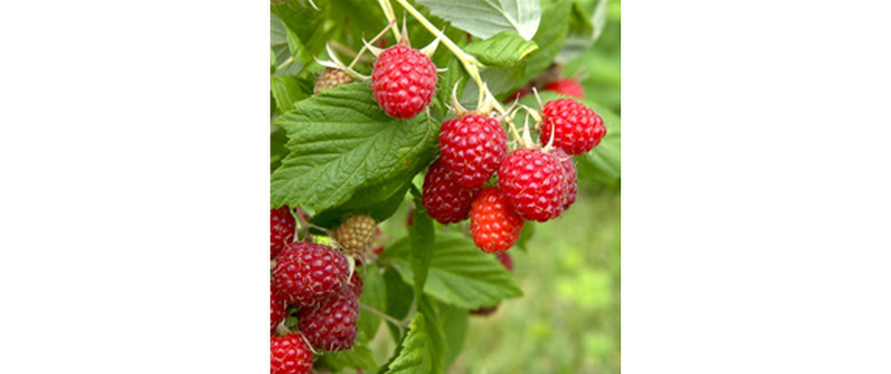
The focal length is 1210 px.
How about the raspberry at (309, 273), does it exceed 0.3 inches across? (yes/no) Yes.
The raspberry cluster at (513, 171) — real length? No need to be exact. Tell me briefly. It comes to about 2 inches.
